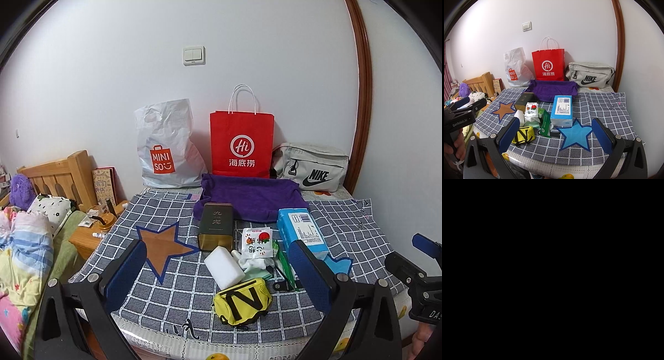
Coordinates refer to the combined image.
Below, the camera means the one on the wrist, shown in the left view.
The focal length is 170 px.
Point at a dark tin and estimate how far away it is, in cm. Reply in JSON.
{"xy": [217, 226], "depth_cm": 37.9}
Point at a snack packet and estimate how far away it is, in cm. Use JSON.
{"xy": [256, 242], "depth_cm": 31.9}
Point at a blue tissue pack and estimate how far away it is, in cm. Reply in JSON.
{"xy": [303, 231], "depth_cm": 35.8}
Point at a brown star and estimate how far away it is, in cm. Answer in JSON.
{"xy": [166, 245], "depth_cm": 40.0}
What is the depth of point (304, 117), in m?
0.620
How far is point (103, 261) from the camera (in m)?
0.326
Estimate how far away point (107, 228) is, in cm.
50.7
